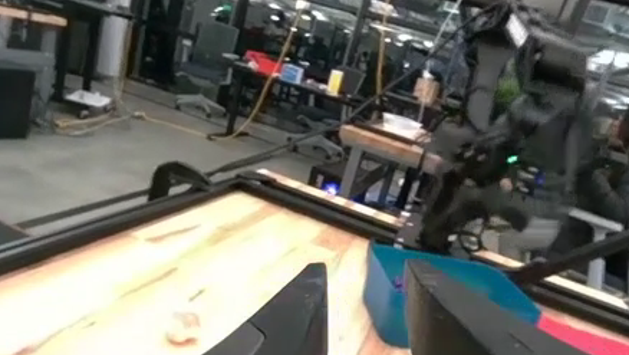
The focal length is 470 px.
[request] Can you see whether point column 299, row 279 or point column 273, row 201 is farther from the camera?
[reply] point column 273, row 201
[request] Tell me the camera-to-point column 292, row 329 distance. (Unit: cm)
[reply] approx. 7.0 cm
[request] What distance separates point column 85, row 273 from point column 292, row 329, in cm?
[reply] approx. 46.6 cm
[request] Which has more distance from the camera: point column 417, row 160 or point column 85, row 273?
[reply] point column 417, row 160
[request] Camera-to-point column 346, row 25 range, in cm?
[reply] approx. 450.4 cm
